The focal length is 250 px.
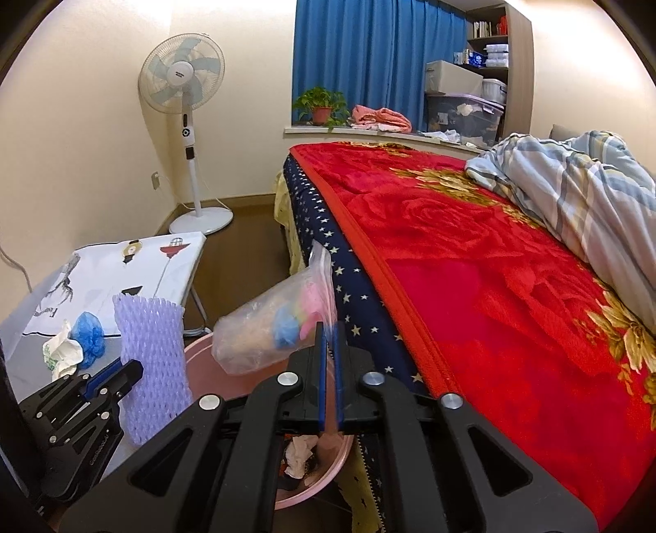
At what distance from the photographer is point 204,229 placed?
3.966 ft

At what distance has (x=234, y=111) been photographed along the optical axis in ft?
3.890

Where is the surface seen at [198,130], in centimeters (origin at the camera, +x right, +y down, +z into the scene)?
(-76.4, -82.0, 118.0)

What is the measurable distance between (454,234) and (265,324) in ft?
0.899

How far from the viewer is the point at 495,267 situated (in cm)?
24.4

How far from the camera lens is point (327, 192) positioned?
1.456 ft

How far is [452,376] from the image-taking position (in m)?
0.147

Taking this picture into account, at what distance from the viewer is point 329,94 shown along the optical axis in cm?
146.1

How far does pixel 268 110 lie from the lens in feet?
4.088

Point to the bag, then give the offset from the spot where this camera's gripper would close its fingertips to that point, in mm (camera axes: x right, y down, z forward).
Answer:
(263, 328), offset (-37, -3, 7)

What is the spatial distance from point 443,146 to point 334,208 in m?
1.692

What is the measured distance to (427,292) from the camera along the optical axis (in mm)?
217

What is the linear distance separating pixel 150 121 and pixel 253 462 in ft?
4.936

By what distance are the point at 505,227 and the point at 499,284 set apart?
0.705ft

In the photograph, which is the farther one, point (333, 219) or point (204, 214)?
point (204, 214)

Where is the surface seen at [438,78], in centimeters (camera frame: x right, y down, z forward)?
(95.3, -164.0, 154.3)

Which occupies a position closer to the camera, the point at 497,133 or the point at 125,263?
the point at 125,263

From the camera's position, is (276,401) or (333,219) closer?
(276,401)
